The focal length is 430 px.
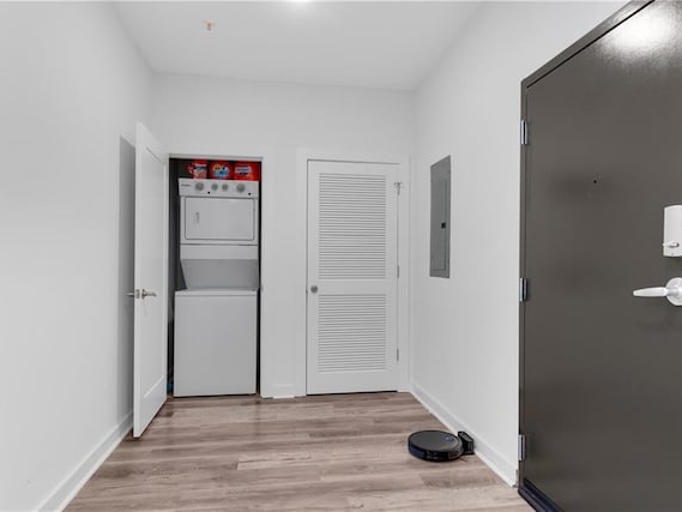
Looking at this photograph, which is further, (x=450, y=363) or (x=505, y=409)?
(x=450, y=363)

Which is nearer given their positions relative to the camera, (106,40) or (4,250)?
(4,250)

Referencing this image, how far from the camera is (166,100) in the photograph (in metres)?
3.49

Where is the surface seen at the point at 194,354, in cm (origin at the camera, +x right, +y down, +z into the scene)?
(-119, 80, 352)

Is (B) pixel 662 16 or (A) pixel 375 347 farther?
(A) pixel 375 347

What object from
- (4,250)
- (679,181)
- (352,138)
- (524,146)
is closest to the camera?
(679,181)

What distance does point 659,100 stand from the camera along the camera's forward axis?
1309 millimetres

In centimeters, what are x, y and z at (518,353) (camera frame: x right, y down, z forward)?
(86, 47, 210)

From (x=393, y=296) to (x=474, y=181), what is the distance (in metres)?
1.43

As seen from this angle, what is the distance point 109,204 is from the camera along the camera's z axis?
98.8 inches

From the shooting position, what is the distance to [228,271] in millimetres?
3960

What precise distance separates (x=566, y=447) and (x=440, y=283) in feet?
4.98

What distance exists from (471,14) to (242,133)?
1.92 m

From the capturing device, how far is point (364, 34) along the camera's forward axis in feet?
9.31

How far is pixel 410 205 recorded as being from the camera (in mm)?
3734

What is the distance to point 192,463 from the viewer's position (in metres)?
2.38

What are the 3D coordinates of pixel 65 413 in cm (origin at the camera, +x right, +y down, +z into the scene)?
(-127, 73, 201)

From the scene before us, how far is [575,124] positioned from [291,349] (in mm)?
2676

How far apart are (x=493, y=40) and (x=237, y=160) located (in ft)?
7.30

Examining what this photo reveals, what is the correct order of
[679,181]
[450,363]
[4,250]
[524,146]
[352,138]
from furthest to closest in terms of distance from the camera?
1. [352,138]
2. [450,363]
3. [524,146]
4. [4,250]
5. [679,181]

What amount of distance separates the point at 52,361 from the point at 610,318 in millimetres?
2242

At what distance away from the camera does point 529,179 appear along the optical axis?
2.00 m

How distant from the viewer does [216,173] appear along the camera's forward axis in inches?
155
